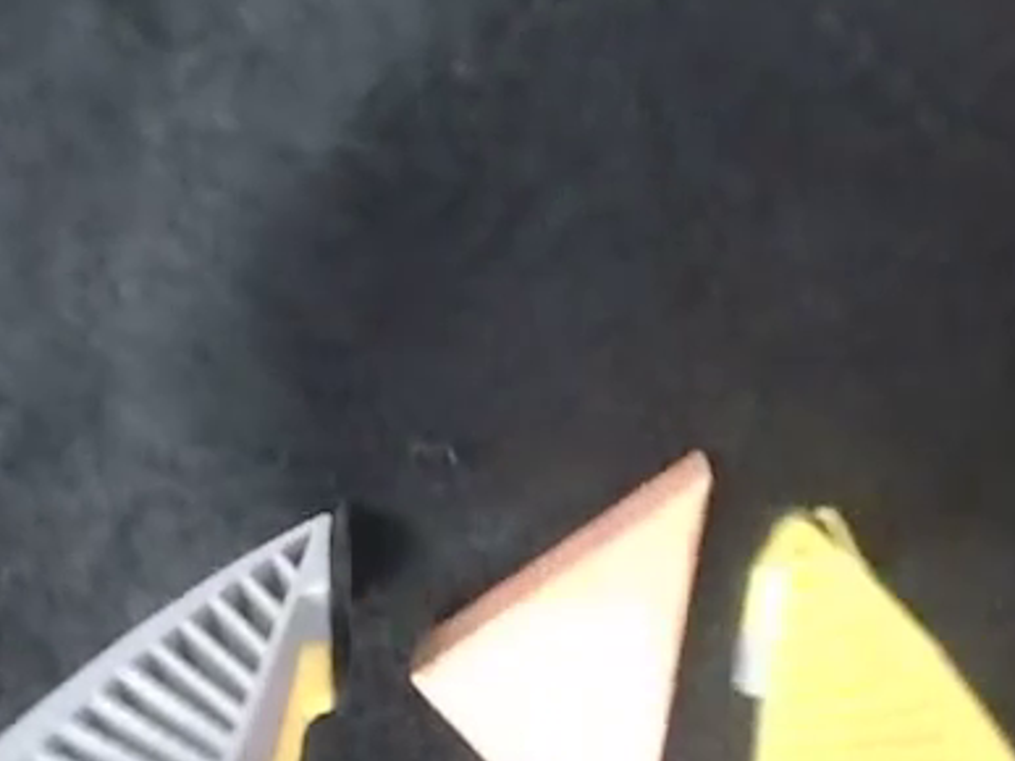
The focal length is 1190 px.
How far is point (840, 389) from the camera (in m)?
0.108
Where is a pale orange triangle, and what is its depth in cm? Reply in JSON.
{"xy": [567, 678], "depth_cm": 11.5}
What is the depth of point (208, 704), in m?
0.096
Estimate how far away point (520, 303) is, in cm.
10.7
